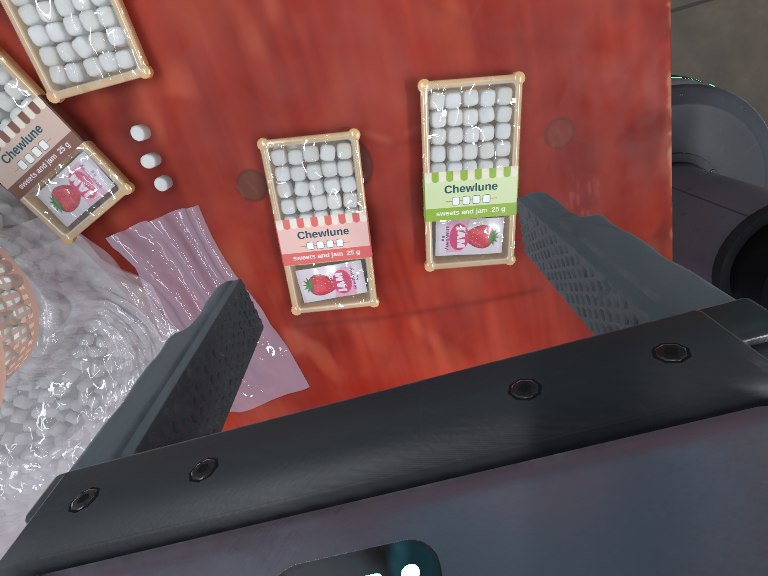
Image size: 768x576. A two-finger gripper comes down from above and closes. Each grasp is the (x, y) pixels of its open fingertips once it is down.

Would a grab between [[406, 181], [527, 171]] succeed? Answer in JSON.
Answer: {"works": true}

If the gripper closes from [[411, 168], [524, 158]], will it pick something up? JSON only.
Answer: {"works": true}

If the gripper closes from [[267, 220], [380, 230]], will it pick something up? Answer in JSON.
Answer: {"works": true}

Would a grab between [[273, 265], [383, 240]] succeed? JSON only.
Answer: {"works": true}

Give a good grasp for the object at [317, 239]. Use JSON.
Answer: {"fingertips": [[266, 231], [382, 219]]}

